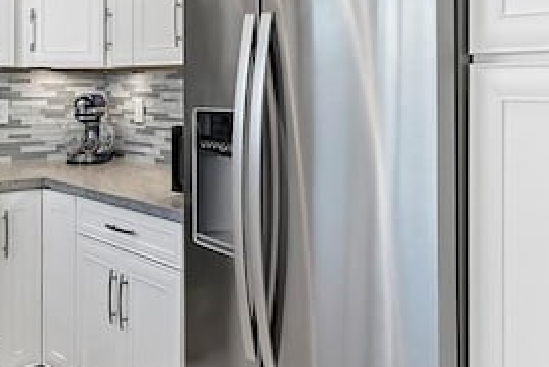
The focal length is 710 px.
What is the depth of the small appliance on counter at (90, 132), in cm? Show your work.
Endpoints: (91, 91), (91, 164)
Actual size ≈ 37.0 cm
Size in the image = 164 − 91 = 73 px
Depth = focal length × actual size / size in the image = 710 × 37.0 / 73 = 359.9 cm
